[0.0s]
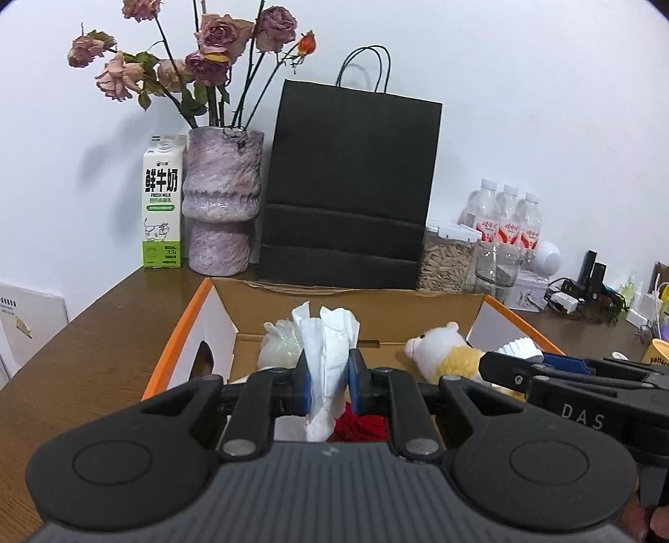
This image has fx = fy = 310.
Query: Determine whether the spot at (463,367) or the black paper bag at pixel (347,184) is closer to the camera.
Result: the spot at (463,367)
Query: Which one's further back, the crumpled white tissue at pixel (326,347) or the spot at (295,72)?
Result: the spot at (295,72)
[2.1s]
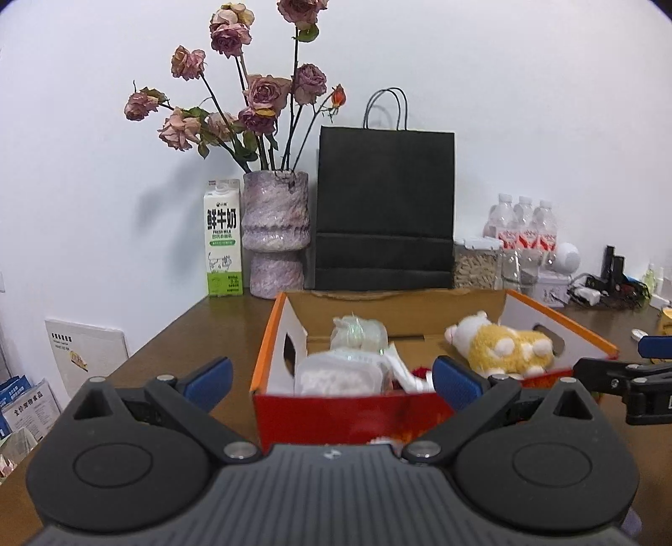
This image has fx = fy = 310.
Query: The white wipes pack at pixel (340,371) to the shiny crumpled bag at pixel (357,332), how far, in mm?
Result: roughly 87 millimeters
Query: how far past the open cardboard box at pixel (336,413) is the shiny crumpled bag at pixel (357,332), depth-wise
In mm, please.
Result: roughly 137 millimeters
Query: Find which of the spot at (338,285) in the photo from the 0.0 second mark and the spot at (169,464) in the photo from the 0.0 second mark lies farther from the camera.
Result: the spot at (338,285) in the photo from the 0.0 second mark
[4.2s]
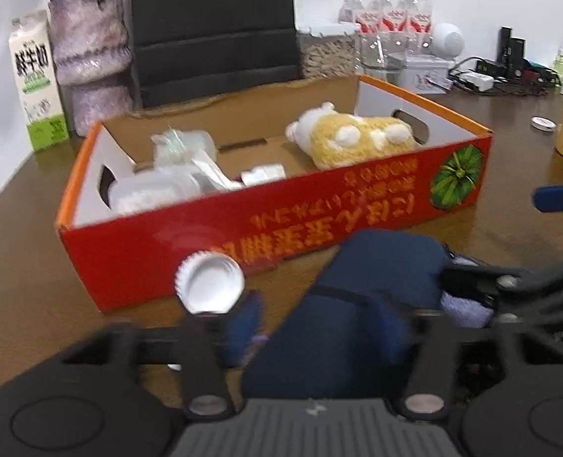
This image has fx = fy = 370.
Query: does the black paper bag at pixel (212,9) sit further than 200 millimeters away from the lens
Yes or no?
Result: yes
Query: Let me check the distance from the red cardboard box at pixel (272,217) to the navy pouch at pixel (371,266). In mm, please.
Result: roughly 69 millimeters
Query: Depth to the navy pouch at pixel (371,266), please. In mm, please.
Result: roughly 192 millimeters
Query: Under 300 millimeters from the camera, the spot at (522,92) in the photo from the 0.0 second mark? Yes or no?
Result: no
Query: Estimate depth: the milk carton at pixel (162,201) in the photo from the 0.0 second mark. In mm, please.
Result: roughly 454 millimeters
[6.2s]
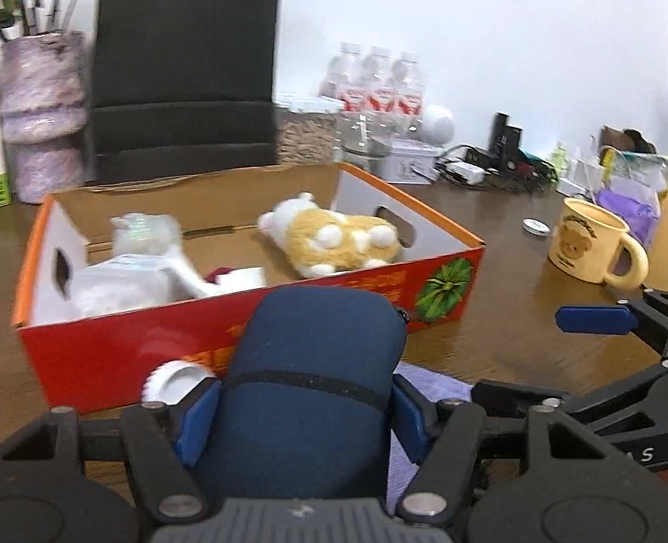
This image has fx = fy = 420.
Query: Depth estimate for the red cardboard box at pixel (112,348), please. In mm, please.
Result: roughly 194 millimeters
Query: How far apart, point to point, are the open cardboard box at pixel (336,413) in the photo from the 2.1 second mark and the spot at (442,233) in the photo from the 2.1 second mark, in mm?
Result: roughly 446 millimeters
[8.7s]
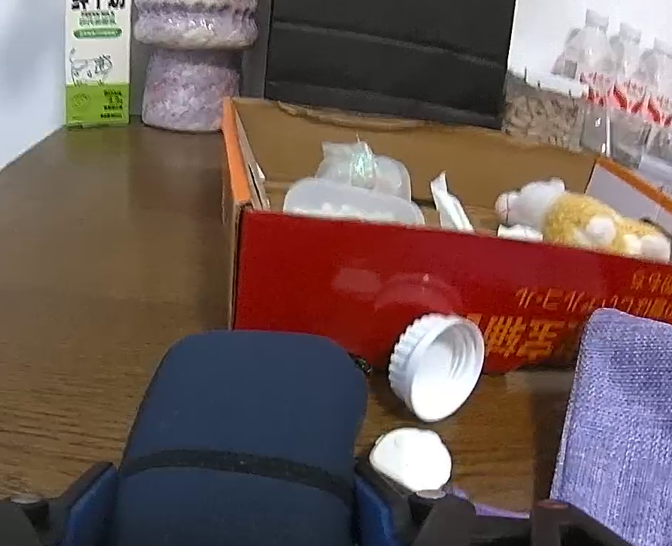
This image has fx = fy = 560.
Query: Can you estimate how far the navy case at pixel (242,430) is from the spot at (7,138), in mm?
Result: roughly 701 millimeters
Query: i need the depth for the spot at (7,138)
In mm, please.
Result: roughly 651 millimeters
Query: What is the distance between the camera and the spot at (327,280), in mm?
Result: roughly 210 millimeters
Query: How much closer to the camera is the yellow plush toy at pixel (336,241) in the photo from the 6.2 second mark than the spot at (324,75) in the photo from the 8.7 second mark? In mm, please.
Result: 210 millimeters
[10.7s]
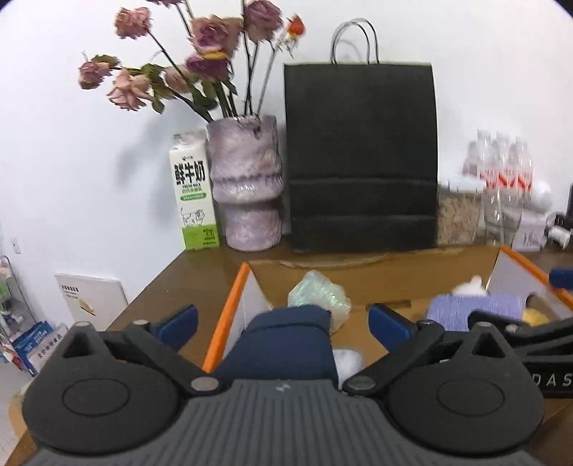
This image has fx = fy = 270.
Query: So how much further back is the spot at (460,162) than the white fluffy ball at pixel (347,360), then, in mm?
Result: roughly 295 millimeters
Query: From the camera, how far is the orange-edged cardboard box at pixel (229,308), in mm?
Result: roughly 206 millimeters
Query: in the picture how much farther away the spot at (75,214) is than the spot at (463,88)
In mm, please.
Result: roughly 265 millimeters
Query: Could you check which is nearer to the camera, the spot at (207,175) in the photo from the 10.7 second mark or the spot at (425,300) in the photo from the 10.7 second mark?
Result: the spot at (425,300) in the photo from the 10.7 second mark
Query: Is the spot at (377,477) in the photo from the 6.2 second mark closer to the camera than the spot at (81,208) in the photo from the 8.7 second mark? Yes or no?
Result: yes
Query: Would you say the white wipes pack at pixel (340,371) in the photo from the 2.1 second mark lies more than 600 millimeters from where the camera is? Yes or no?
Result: no
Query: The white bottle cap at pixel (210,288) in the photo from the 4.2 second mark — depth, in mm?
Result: roughly 220 millimeters
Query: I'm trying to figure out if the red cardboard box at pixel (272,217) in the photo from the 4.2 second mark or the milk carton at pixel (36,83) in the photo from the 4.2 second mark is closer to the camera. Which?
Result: the red cardboard box
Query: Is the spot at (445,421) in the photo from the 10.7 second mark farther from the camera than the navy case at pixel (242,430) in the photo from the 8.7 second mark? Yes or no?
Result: no
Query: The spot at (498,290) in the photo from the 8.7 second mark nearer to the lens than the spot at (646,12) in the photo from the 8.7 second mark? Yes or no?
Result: yes
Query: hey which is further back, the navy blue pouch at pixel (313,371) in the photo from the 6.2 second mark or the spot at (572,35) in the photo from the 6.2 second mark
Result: the spot at (572,35) in the photo from the 6.2 second mark
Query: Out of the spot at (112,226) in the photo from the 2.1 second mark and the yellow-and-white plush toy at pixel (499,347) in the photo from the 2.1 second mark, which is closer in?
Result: the yellow-and-white plush toy at pixel (499,347) in the photo from the 2.1 second mark
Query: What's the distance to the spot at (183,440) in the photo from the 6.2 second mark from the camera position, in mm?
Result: roughly 97 millimeters
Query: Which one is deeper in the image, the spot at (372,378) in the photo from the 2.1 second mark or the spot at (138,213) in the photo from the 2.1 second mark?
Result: the spot at (138,213) in the photo from the 2.1 second mark
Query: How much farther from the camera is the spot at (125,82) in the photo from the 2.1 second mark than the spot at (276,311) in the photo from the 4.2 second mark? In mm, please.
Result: 357 millimeters
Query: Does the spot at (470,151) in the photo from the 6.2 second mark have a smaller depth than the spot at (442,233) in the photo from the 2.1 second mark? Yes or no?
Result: no
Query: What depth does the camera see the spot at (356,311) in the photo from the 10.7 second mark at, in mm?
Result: roughly 294 millimeters
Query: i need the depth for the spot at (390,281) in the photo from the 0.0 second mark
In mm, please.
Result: roughly 502 millimeters
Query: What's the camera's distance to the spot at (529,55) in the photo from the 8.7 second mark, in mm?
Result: roughly 672 millimeters
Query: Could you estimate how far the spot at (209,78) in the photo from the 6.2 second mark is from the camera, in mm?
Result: roughly 502 millimeters
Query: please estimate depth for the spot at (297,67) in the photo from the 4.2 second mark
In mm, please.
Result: roughly 560 millimeters
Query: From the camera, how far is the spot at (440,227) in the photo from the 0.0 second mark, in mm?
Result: roughly 478 millimeters
